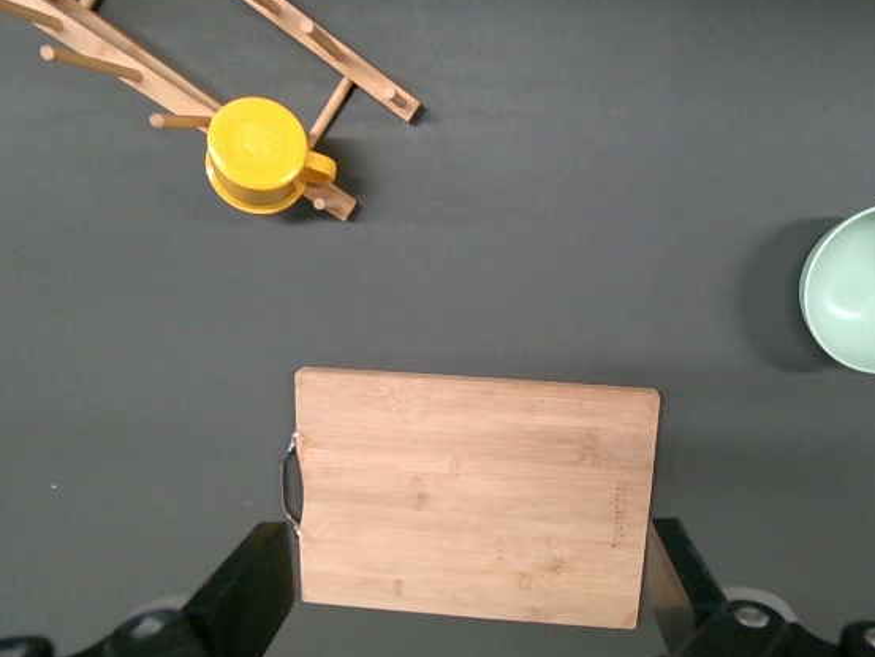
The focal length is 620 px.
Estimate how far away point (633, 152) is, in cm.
51.9
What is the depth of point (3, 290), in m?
0.573
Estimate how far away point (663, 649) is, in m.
0.603
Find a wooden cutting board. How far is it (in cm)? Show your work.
Position in the image: (465, 496)
Edge pixels: (304, 487), (647, 509)
Apparent span = √((647 − 304)² + (509 − 487)²) = 344 px
Real span ≈ 32.3 cm
Depth = focal length × real span / apparent span = 620 × 32.3 / 344 = 58.2 cm
